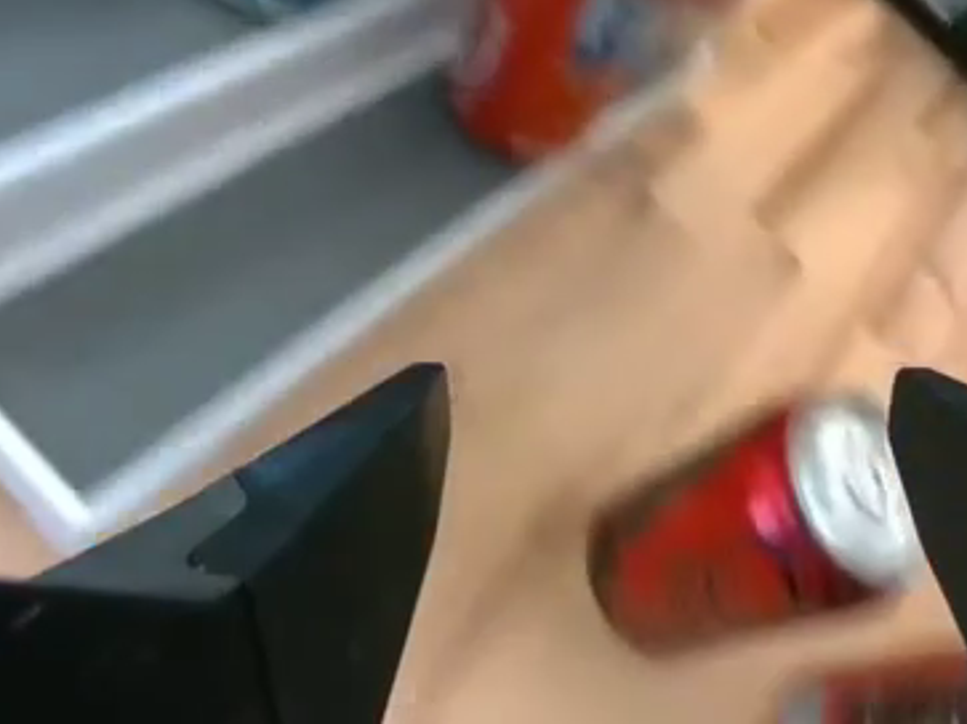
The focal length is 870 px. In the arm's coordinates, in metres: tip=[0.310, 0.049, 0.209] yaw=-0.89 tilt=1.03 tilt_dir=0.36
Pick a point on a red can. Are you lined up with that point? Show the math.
Red can: at (760, 525)
Spot straight below the gripper: (307, 664)
Gap right in the image ~ 0.093 m
Gap up in the image ~ 0.026 m
Image right, in the arm's axes = (cos(yaw), sin(yaw)) = (cos(-0.89), sin(-0.89)) = (0.629, -0.777)
Image up, in the arm's axes = (-sin(yaw), cos(yaw)) = (0.777, 0.629)
Move = gap right * image right + gap up * image up = 0.093 * (0.629, -0.777) + 0.026 * (0.777, 0.629) = (0.079, -0.056) m
New position = tip + move = (0.310, 0.049) + (0.079, -0.056) = (0.389, -0.007) m
Length of the move = sqrt(0.079**2 + (-0.056)**2) = 0.097 m
Lined up (within 0.02 m)? 0.097 >= 0.02, so no
